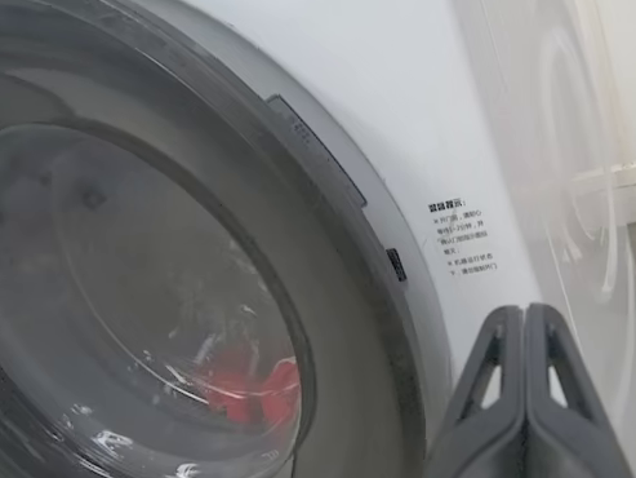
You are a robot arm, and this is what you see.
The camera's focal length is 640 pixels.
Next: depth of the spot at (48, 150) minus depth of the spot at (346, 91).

Approximately 5.7 inches

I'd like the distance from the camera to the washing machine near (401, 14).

Approximately 12.4 inches

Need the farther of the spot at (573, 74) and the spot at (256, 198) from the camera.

The spot at (573, 74)

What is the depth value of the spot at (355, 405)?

Approximately 14.5 inches

